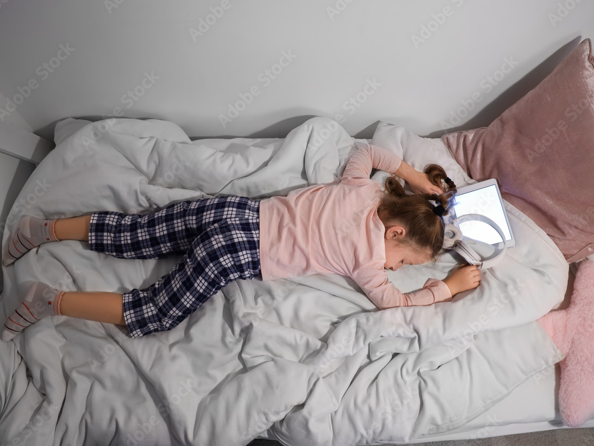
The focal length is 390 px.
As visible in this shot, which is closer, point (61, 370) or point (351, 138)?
point (61, 370)

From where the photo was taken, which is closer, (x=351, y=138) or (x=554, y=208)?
(x=554, y=208)

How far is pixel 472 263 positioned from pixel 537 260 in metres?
0.19

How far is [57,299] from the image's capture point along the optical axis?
41.5 inches

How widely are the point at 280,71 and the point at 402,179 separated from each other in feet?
1.72

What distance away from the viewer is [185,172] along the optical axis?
1.25 m

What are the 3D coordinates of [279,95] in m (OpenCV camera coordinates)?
(-0.06, -0.41, 1.28)

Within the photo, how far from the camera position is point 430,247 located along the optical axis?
1.10m

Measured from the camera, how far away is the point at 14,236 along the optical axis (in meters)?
1.15

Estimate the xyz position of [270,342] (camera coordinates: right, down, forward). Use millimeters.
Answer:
(-71, 324, 1065)

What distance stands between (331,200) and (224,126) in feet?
1.63

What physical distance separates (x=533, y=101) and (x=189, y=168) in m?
1.05

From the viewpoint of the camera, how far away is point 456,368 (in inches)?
42.6

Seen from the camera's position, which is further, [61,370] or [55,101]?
[55,101]

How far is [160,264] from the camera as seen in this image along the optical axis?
1.20m

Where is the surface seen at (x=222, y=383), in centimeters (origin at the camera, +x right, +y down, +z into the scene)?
(-20, 43, 105)

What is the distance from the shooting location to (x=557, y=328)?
3.70 feet

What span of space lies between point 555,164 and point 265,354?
96cm

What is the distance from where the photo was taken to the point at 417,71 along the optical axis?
124 centimetres

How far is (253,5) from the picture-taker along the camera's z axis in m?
1.04

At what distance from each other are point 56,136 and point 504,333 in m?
1.52
